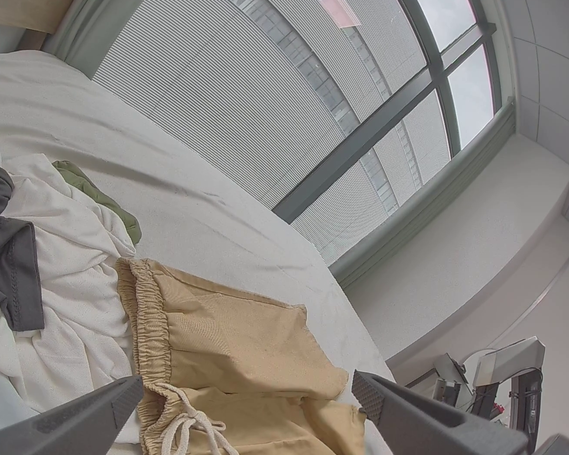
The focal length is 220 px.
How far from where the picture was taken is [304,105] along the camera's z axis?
1.25 m

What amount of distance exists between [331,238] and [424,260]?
0.92 metres

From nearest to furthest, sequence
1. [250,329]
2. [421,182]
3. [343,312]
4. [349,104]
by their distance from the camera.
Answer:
1. [250,329]
2. [343,312]
3. [349,104]
4. [421,182]

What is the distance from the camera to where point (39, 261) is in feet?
0.35

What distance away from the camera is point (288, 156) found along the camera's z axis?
1.40 m

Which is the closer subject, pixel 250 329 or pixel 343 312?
pixel 250 329

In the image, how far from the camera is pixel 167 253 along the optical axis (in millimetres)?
323

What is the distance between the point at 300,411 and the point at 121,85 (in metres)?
1.31

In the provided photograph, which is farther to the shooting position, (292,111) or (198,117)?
(292,111)

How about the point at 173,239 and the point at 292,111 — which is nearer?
the point at 173,239

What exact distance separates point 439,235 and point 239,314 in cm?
217.2

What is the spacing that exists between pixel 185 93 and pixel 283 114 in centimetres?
53.4

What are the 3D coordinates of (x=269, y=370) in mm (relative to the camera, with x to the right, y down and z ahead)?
(-14, 176, 244)

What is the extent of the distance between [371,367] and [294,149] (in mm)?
1220

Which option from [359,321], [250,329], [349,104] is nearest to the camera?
[250,329]

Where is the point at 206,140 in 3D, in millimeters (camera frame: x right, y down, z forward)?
(-390, -469, 1119)

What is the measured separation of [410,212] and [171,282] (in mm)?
1997

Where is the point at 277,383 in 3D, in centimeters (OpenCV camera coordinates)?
(-0.2, 17.7, 22.0)

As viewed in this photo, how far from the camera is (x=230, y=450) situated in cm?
14.8

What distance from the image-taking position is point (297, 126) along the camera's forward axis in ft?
4.29

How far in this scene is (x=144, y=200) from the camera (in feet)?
1.22

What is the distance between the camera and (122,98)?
812 mm

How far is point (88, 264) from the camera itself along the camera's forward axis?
150mm
